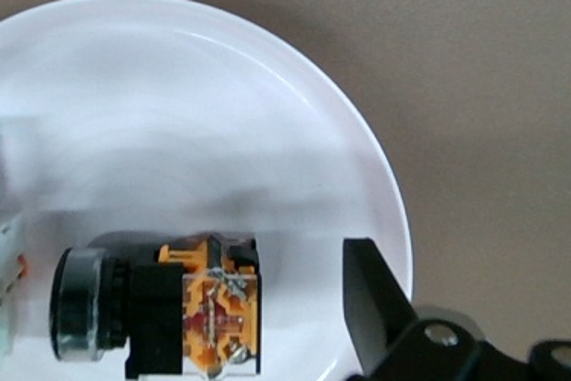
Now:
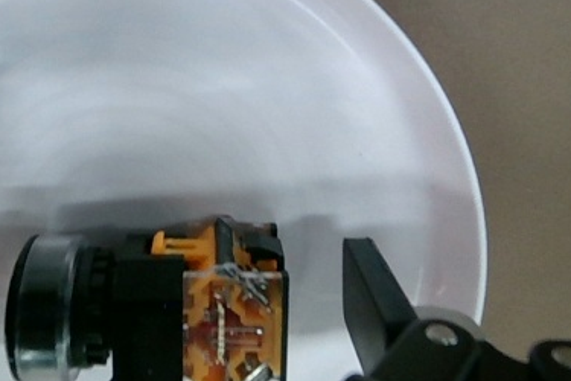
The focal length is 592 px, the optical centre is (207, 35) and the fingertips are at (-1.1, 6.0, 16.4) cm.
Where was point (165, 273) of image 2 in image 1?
[169, 276]
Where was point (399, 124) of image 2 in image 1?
[345, 160]
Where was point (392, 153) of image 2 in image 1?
[340, 183]
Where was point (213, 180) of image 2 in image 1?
[206, 204]
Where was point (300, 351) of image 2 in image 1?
[272, 336]
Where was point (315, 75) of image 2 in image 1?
[282, 123]
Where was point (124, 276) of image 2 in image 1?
[137, 279]
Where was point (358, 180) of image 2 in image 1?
[316, 204]
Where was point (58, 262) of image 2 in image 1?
[88, 269]
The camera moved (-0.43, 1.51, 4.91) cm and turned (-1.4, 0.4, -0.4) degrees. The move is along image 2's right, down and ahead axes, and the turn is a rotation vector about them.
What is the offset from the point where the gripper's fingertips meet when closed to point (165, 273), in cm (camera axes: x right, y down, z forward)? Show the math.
Match in image 1: (169, 276)
Lens distortion: small, but the parallax is too slight for a reliable depth
Depth by eye ≈ 14.6 cm
Right of the camera = (x - centre x) × depth / focal length = (165 - 207) × 14.6 / 592 = -1.0 cm
Down from the camera = (y - centre y) × depth / focal length = (273 - 35) × 14.6 / 592 = 5.9 cm
Offset = (right, down, depth) - fingertips = (-1.0, 5.9, 14.6) - (-1.1, 6.0, 16.4) = (0.1, -0.1, -1.8) cm
Would the fingertips close on that exact spot? yes
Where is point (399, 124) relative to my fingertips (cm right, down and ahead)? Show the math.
Match in image 1: (345, 160)
Lens distortion: small
Corrected for the turn = (345, 160) rotated by (1.4, -0.4, 0.4) degrees = (339, 146)
Parallax in x = 339 - 399 = -60 px
Pixels from centre = 339 - 207 = 132 px
Depth = (focal length × move right - pixels from centre × move ahead) / parallax = (592 × (-0.43) - 132 × 4.91) / (-60) = (-254.56 - 648.12) / (-60) = -902.68 / (-60) = 15.0 cm
Right of the camera = (x - centre x) × depth / focal length = (399 - 207) × 15.0 / 592 = 4.9 cm
Down from the camera = (y - centre y) × depth / focal length = (124 - 35) × 15.0 / 592 = 2.3 cm
Offset = (right, down, depth) - fingertips = (4.9, 2.3, 15.0) - (-1.1, 6.0, 16.4) = (6.0, -3.7, -1.4) cm
Would the fingertips close on that exact spot? no
